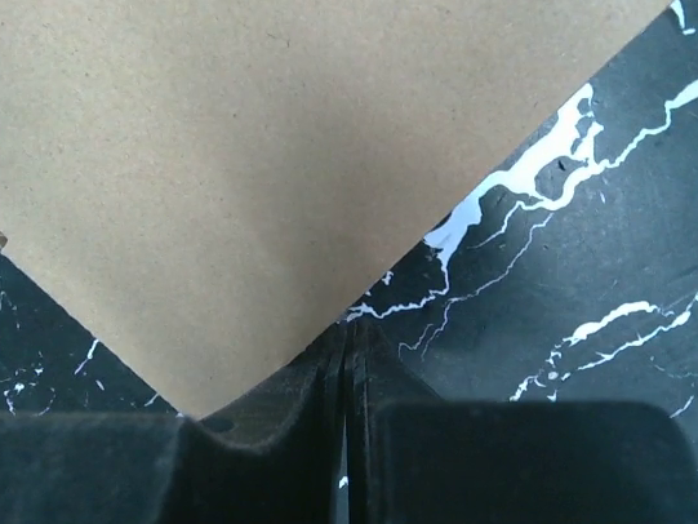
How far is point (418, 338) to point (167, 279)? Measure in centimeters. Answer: ~8.0 cm
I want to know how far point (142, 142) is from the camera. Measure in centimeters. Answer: ~14.3 cm
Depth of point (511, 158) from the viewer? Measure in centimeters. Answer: ~14.3 cm
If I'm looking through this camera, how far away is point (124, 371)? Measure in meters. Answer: ~0.192 m
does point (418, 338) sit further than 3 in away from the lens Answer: yes
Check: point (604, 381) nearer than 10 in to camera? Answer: yes
